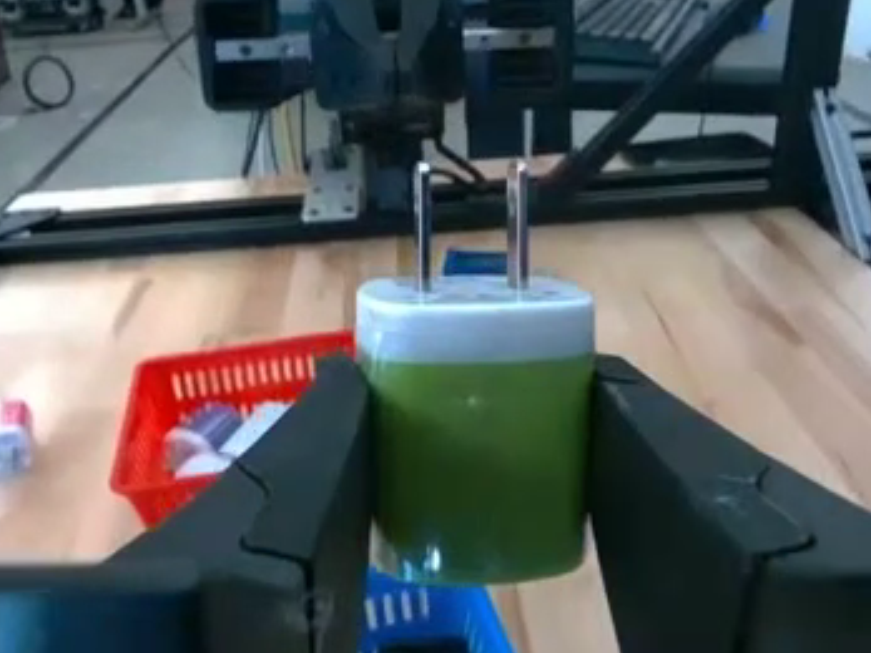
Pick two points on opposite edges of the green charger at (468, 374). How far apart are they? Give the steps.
Actual size ≈ 2.7 cm
Opposite edges: (365, 374), (593, 374)
Size in the image = 593 − 365 = 228 px
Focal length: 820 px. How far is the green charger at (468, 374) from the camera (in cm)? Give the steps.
Distance = focal length × actual size / size in the image = 820 × 2.7 / 228 = 9.7 cm
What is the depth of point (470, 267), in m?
0.631
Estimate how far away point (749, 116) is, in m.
0.938
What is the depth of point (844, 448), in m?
0.439
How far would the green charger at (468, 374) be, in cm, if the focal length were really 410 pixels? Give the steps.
Distance = focal length × actual size / size in the image = 410 × 2.7 / 228 = 4.9 cm
